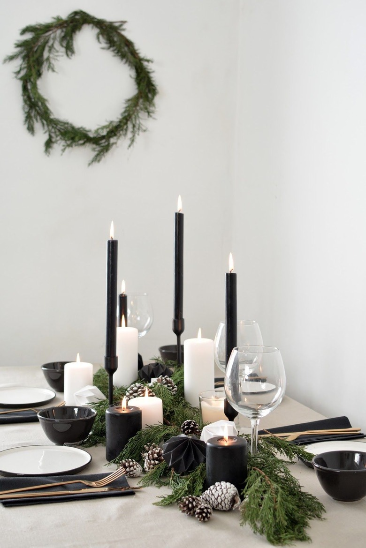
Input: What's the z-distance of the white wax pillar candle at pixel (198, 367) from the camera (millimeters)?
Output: About 1762 millimeters
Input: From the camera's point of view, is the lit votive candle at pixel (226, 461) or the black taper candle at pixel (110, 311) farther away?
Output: The black taper candle
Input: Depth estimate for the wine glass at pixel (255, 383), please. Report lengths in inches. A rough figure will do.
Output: About 55 inches
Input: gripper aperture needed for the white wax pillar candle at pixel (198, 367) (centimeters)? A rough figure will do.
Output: About 6 centimeters
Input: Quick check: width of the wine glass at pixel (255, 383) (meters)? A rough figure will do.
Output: About 0.10 meters
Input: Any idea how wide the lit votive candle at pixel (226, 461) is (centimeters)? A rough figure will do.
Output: About 7 centimeters
